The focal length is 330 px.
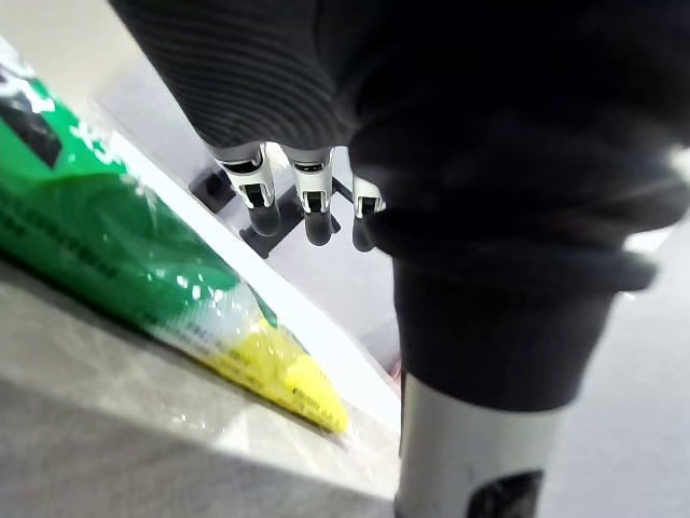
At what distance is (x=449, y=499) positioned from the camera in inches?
2.67

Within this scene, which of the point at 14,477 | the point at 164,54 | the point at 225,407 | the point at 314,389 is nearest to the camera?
the point at 14,477

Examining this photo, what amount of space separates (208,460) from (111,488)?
24 mm

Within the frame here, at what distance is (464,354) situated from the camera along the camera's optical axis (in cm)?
5.7

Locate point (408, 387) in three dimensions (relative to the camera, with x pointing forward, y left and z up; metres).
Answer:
(0.071, -0.012, -0.026)

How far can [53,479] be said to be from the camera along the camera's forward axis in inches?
1.92

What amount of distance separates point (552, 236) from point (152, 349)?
102mm

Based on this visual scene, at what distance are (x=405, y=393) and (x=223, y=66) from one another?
80mm

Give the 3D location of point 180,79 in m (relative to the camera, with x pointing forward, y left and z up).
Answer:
(0.073, 0.039, 0.043)

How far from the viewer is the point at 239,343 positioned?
11.7 centimetres

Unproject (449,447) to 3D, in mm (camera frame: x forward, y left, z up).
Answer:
(64, -19, -35)

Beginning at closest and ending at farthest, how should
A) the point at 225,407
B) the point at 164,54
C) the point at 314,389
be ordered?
the point at 164,54
the point at 225,407
the point at 314,389

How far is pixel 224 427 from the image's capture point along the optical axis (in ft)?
0.305

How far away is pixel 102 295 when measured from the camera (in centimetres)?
8.6

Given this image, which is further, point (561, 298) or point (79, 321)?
point (79, 321)

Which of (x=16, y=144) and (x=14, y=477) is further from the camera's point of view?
(x=16, y=144)

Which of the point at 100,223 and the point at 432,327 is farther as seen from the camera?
the point at 100,223

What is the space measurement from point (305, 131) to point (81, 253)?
0.207ft

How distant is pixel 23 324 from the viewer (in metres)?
0.063

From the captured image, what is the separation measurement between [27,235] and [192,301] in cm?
4.1

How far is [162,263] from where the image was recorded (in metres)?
0.093

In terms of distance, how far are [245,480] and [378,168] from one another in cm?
8.2

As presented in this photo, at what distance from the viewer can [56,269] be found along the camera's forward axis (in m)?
0.079
